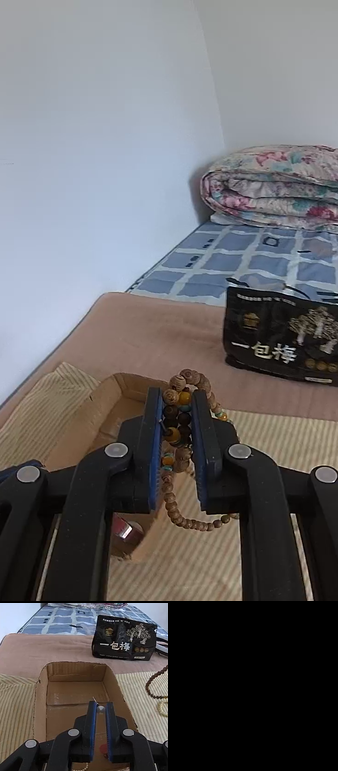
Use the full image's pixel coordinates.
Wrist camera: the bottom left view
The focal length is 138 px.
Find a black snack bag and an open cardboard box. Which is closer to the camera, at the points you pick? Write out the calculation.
Black snack bag: pixel (124, 641), depth ~ 47.6 cm
Open cardboard box: pixel (41, 699), depth ~ 27.0 cm
Comparison: 27.0 < 47.6
Closer: open cardboard box
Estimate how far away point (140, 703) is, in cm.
35.1
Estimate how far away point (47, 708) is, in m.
0.289
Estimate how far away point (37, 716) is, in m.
0.223
